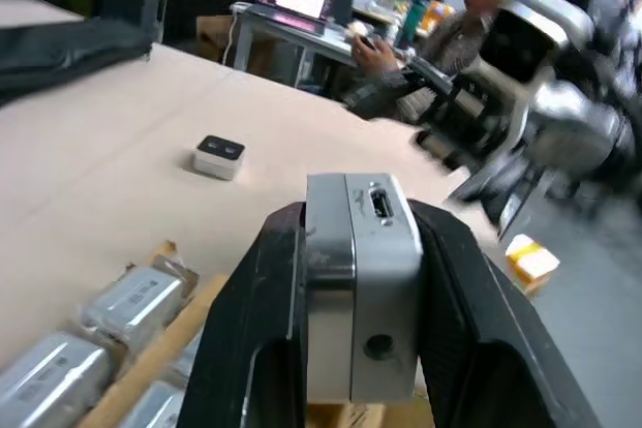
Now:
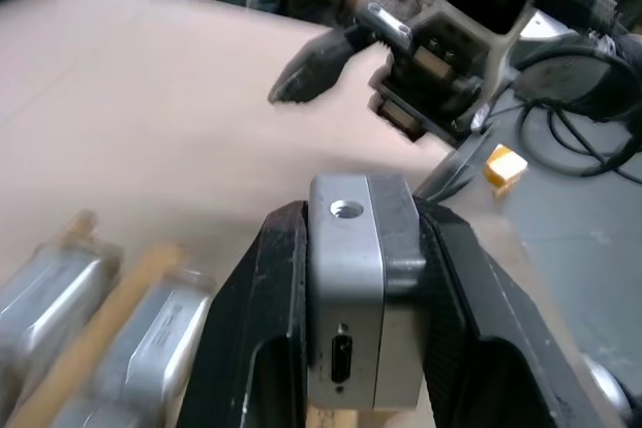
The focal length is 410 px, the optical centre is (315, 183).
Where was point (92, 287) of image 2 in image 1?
[173, 301]
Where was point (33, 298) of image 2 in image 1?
[131, 301]
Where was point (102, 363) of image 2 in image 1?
[181, 359]
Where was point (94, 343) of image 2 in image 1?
[171, 346]
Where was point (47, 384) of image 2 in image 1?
[135, 370]
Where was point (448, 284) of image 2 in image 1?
on the gripper
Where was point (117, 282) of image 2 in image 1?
[189, 302]
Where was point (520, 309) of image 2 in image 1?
on the gripper
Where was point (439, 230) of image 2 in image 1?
on the gripper
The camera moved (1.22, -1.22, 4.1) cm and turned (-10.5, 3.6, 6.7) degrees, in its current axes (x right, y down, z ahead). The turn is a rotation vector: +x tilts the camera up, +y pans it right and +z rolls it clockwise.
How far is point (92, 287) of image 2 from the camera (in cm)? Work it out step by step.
Same point in image 1: (173, 301)
Lens distortion: small
With the camera's turn undone = (173, 301) rotated by (10.5, -3.6, -6.7) degrees = (160, 242)
Shift in x = 160 - 92 = 68 px
Pixels from centre = 160 - 315 = -155 px
Depth = (focal length * move right - pixels from centre * move ahead) / shift = (410 * 1.22 - (-155) * 4.1) / 68 = (500.2 - (-635.5)) / 68 = 1135.7 / 68 = 16.7 cm
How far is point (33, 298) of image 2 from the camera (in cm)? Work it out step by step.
Same point in image 1: (131, 301)
Lens distortion: small
With the camera's turn undone = (131, 301) rotated by (10.5, -3.6, -6.7) degrees = (118, 247)
Shift in x = 118 - 33 = 85 px
Pixels from centre = 118 - 315 = -197 px
Depth = (focal length * move right - pixels from centre * move ahead) / shift = (410 * 1.22 - (-197) * 4.1) / 85 = (500.2 - (-807.7)) / 85 = 1307.9 / 85 = 15.4 cm
